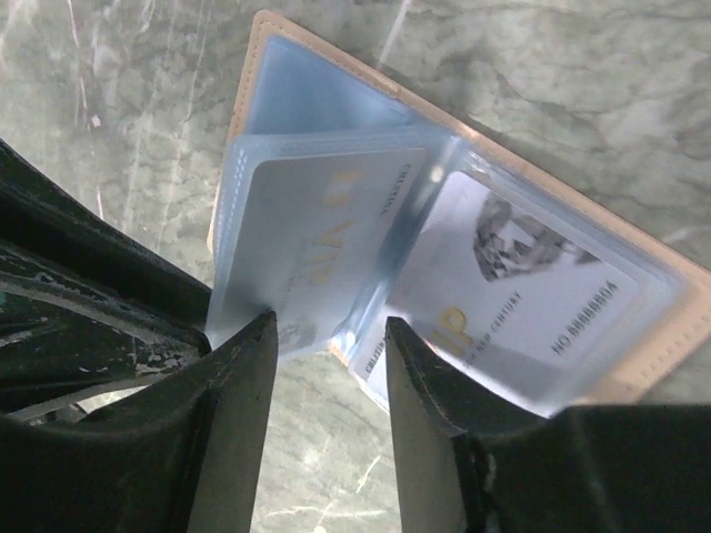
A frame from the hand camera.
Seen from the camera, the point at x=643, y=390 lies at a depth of 13.2 cm.
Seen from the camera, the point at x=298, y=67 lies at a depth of 16.1 cm.
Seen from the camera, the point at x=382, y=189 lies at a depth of 13.6 cm.
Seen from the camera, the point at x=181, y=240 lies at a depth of 23.7 cm.
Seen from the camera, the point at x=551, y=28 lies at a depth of 11.7 cm.
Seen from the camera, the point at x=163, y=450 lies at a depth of 6.0 cm.
